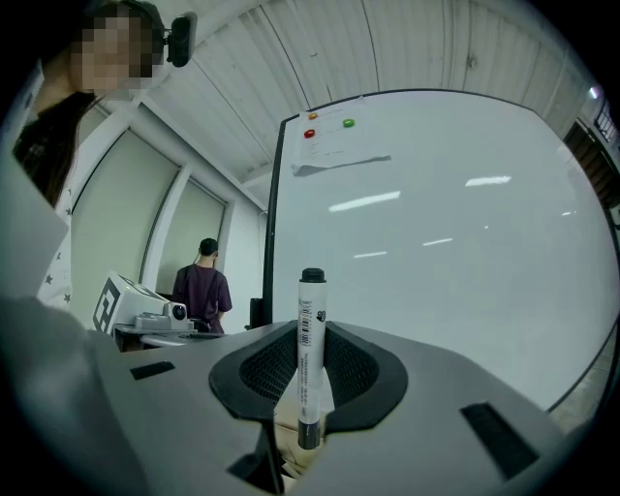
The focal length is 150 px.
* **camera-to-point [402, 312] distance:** 15.2 centimetres
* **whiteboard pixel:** [437, 243]
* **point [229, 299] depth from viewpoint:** 107.8 centimetres
